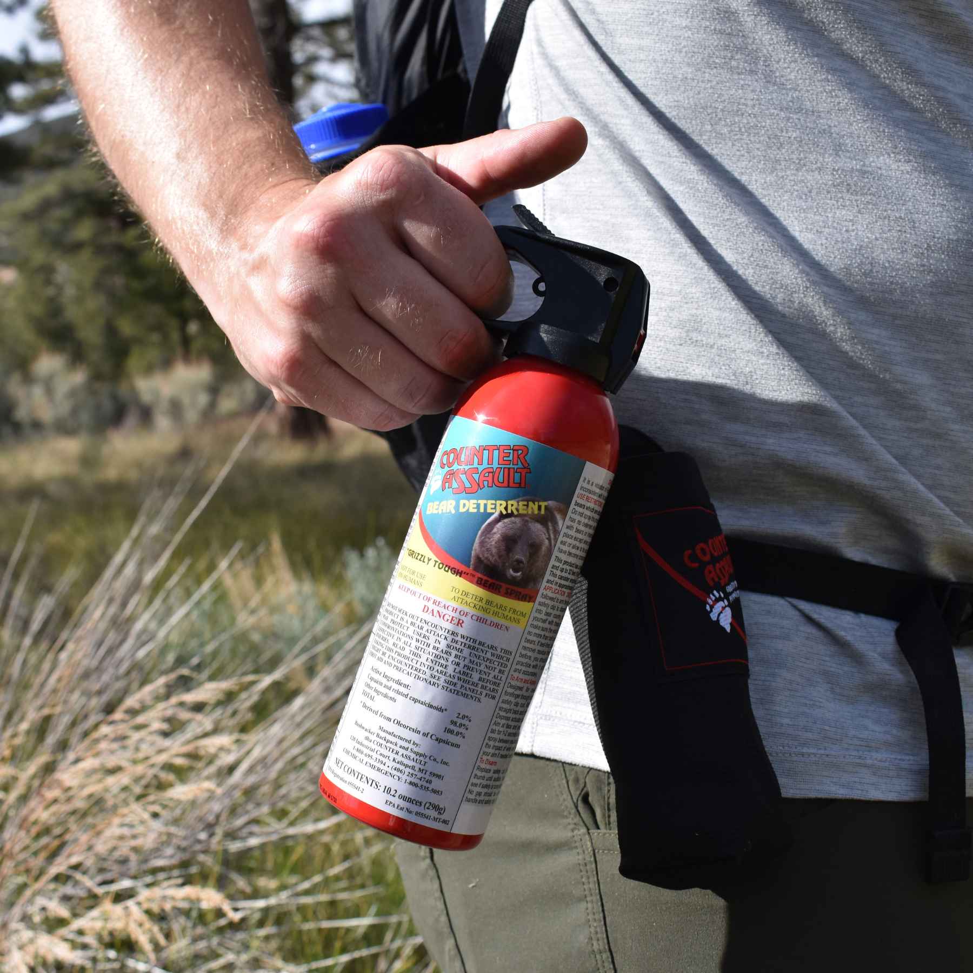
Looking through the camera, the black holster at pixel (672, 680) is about 20 inches away.
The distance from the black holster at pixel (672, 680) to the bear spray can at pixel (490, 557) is 3 inches.
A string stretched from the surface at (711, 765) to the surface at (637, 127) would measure 10 inches.
